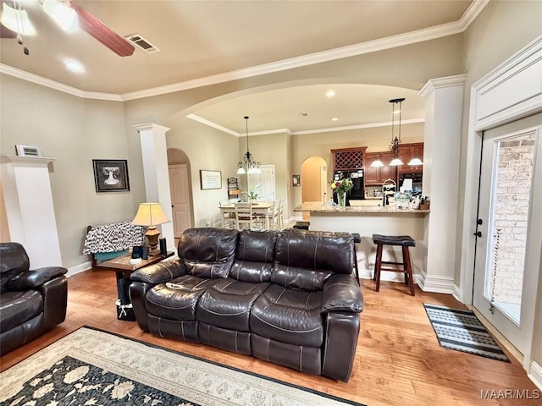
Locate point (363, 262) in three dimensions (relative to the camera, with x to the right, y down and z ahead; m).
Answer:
(1.44, 0.93, 3.51)

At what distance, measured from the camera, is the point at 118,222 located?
14.2 ft

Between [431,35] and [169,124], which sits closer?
[431,35]

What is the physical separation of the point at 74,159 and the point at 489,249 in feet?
19.3

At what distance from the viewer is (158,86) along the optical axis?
3846mm

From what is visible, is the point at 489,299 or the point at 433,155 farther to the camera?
the point at 433,155

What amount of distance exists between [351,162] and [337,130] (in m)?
1.16

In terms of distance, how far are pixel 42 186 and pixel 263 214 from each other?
4.04 meters

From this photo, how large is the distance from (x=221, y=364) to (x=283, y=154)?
633 centimetres

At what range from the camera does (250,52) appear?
2.92 m

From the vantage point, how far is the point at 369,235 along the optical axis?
11.3ft

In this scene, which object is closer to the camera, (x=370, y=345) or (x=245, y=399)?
(x=245, y=399)

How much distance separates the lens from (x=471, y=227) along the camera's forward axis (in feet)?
8.16

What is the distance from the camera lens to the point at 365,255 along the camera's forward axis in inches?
137

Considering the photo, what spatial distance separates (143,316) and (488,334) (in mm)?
3309

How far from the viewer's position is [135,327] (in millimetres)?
2400

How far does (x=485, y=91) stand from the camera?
2.23 metres

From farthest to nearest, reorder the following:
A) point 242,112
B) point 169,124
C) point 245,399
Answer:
1. point 242,112
2. point 169,124
3. point 245,399

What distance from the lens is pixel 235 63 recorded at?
3.17 m

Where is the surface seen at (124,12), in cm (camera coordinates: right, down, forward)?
(-141, -183, 216)

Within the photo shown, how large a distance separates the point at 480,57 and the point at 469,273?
2.28 meters

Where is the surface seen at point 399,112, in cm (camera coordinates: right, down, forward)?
(334, -235, 588)

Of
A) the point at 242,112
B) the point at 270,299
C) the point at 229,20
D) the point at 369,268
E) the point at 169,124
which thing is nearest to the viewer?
the point at 270,299
